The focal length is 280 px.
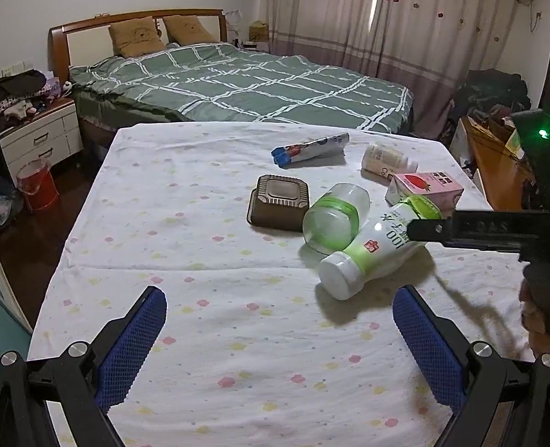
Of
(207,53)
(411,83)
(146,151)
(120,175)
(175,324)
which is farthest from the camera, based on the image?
(411,83)

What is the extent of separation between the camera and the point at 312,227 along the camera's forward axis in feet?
0.87

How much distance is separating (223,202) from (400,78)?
2.97 metres

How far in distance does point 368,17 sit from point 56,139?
305.8 cm

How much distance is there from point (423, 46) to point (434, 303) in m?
3.04

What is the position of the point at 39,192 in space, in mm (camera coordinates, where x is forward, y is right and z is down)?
(1178, -1338, -162)

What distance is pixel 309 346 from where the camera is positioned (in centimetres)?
20.1

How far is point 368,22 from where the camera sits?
2.32 m

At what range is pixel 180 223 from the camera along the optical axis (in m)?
0.29

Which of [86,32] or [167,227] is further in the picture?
[86,32]

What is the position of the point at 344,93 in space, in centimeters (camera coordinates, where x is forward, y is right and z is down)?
(145.1, 39.8, -73.8)

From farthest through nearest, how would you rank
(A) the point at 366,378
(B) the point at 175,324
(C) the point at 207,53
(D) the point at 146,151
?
(C) the point at 207,53, (D) the point at 146,151, (B) the point at 175,324, (A) the point at 366,378

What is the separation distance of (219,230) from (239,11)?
136.27 inches

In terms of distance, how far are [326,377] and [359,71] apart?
317.1 centimetres

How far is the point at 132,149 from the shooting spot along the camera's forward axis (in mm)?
383

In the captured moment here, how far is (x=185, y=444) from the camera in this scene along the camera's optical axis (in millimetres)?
134

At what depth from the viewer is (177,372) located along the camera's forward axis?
173 millimetres

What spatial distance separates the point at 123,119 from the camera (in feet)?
3.94

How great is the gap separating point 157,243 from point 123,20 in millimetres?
2370

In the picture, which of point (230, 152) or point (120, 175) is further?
point (230, 152)

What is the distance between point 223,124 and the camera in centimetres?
44.4

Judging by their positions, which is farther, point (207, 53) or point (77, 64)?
point (207, 53)

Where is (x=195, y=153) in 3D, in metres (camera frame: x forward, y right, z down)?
(0.391, -0.117, -0.102)
